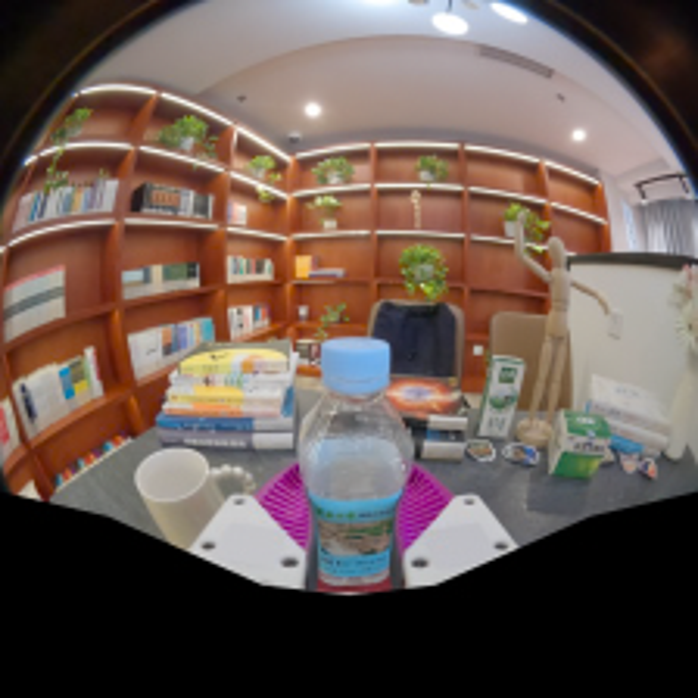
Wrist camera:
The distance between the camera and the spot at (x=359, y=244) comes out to 237 centimeters.
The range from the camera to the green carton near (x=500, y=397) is 36 centimeters.
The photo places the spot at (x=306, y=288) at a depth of 263 centimeters.
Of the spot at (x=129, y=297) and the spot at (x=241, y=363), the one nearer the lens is the spot at (x=241, y=363).
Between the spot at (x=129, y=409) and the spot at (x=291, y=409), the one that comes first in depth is the spot at (x=291, y=409).
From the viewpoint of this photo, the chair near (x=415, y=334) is 98 centimeters away.
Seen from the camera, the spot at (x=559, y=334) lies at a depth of 31 centimeters.
